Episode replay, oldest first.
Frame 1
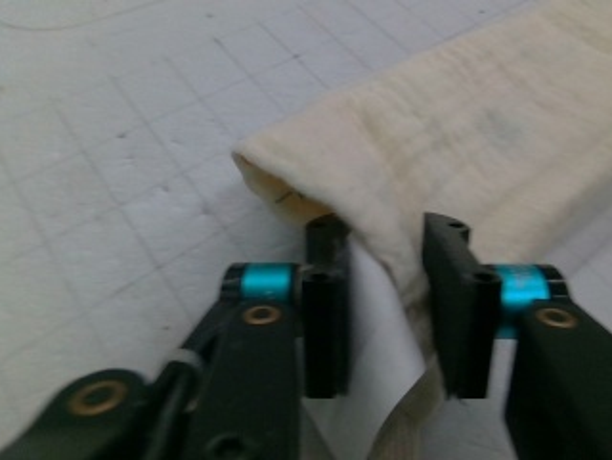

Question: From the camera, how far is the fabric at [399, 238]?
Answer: 0.09 m

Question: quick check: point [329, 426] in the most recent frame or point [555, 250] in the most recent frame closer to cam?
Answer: point [329, 426] in the most recent frame

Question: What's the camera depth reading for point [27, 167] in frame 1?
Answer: 0.13 m

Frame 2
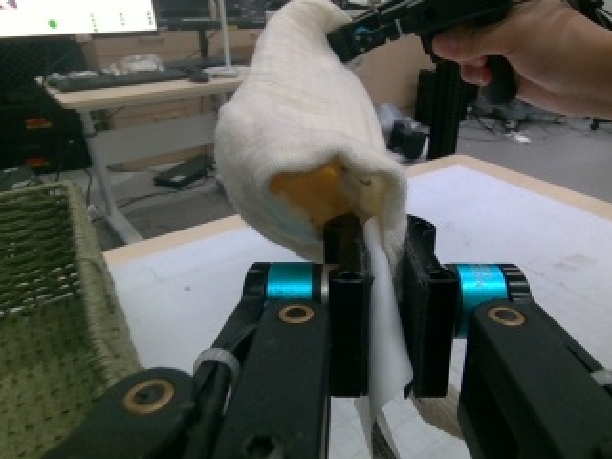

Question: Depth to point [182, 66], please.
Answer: 1.79 m

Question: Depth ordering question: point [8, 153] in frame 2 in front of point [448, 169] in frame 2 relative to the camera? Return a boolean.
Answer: false

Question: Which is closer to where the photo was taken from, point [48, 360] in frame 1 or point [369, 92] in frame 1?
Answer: point [48, 360] in frame 1

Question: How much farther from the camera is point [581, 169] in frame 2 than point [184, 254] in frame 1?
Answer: 2.33 m

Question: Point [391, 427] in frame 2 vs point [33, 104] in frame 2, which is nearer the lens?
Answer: point [391, 427] in frame 2

